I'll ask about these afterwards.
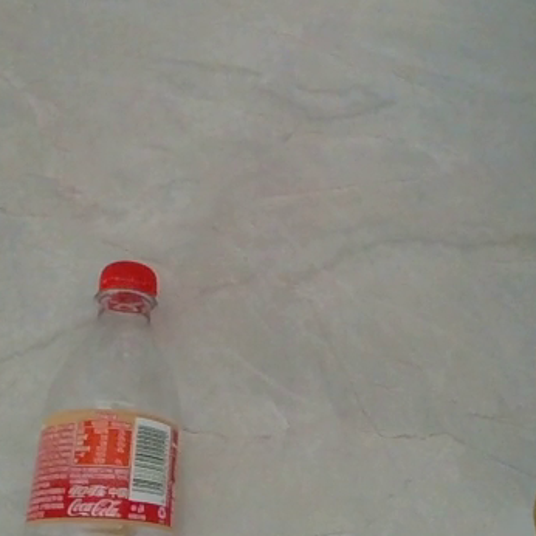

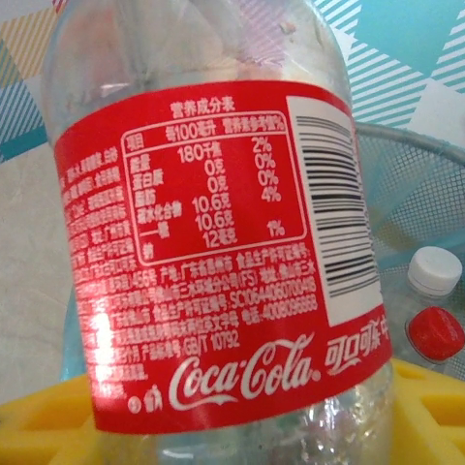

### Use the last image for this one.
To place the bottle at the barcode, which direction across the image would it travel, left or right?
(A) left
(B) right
(B) right

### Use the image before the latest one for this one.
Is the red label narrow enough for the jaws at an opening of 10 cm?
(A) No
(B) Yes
(B) Yes

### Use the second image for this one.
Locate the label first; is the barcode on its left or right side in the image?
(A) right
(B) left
(A) right

